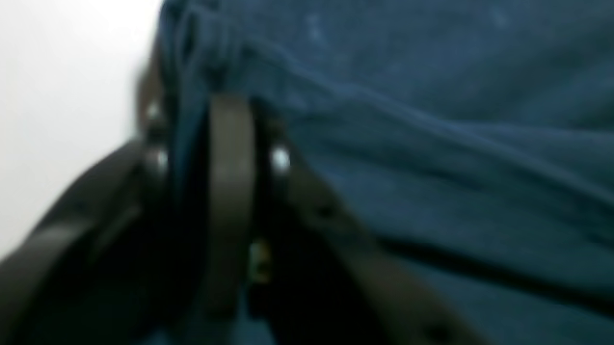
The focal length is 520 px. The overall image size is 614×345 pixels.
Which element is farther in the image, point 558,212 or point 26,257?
point 558,212

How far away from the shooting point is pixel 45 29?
0.413 ft

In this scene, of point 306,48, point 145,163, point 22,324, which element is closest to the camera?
point 22,324

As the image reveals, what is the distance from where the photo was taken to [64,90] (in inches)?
4.95

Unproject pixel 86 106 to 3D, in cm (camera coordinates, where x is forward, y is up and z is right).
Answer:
(12.7, 1.7, -5.7)

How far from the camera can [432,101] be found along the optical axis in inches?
6.19

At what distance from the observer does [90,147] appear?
12.7 cm

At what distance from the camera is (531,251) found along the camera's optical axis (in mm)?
163

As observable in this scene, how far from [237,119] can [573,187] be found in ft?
0.351

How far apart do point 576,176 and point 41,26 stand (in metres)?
0.154

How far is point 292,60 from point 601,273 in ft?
0.359

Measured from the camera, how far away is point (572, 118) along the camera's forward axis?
173 mm

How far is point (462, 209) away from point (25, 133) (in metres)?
0.119

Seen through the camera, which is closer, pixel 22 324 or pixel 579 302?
pixel 22 324

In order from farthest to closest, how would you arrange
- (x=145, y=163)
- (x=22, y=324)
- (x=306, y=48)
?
(x=306, y=48) > (x=145, y=163) > (x=22, y=324)

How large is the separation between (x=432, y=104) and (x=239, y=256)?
0.080 metres

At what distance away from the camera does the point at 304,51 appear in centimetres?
14.4

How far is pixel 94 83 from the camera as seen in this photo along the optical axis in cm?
12.9

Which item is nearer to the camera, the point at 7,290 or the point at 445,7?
the point at 7,290

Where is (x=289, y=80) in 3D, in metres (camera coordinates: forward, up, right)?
(0.139, 0.024, -0.005)

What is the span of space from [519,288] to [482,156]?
39 mm

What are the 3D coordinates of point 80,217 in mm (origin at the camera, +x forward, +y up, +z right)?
(80, -7, -37)

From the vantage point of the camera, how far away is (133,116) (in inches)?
5.23
